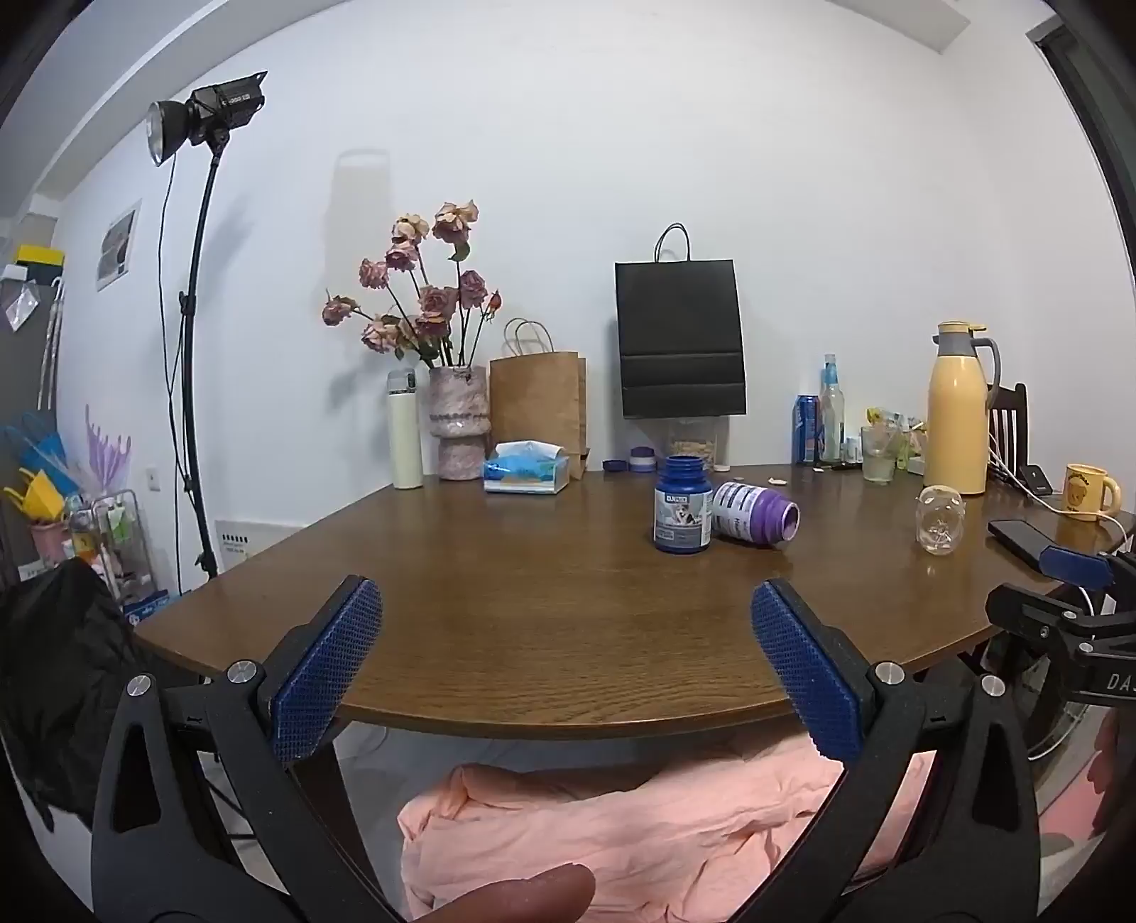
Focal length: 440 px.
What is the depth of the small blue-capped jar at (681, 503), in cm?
46.4
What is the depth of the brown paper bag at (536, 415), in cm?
95.9
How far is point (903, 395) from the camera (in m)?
0.93
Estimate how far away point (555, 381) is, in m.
0.90
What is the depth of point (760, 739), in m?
0.26
